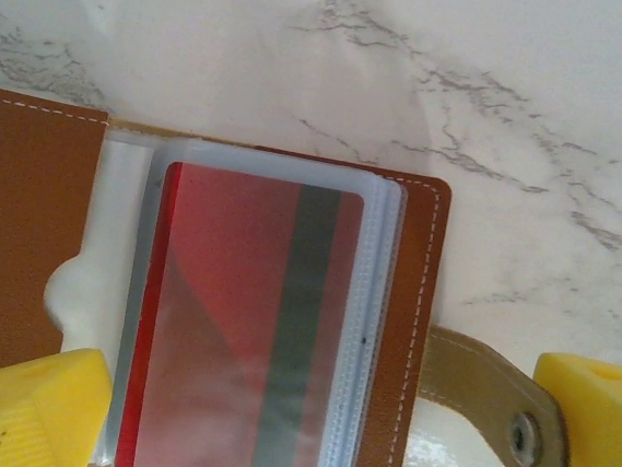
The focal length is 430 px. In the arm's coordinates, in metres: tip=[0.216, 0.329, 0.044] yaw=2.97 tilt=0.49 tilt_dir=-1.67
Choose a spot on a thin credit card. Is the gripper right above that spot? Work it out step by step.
Thin credit card: pixel (247, 289)
Spot straight below the gripper: (324, 351)
Error right in the image ≈ -0.020 m
Error up in the image ≈ 0.016 m
Image right, in the arm's axes = (cos(yaw), sin(yaw)) = (cos(2.97), sin(2.97)) = (-0.985, 0.171)
Image up, in the arm's axes = (-sin(yaw), cos(yaw)) = (-0.171, -0.985)
Move = error right × image right + error up × image up = -0.020 × (-0.985, 0.171) + 0.016 × (-0.171, -0.985) = (0.017, -0.019) m
New position = tip + move = (0.216, 0.329) + (0.017, -0.019) = (0.233, 0.310) m
Length of the move = √(0.017² + (-0.019)²) = 0.025 m
Lined up (within 0.02 m)? 0.025 ≥ 0.02, so no
